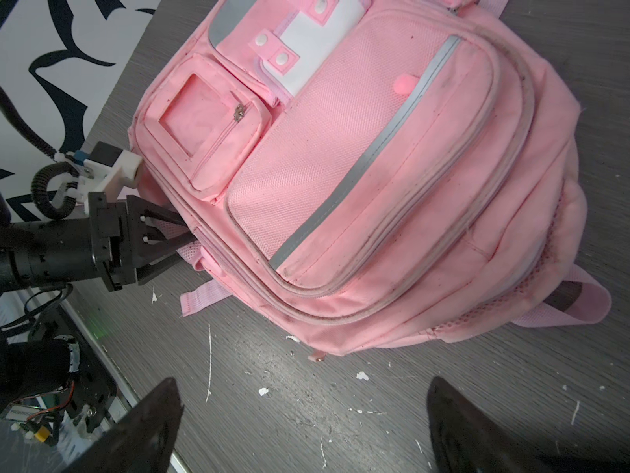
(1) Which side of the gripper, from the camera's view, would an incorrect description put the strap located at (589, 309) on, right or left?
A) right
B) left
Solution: B) left
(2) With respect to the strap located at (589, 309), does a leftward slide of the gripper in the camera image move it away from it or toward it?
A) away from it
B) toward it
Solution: A) away from it
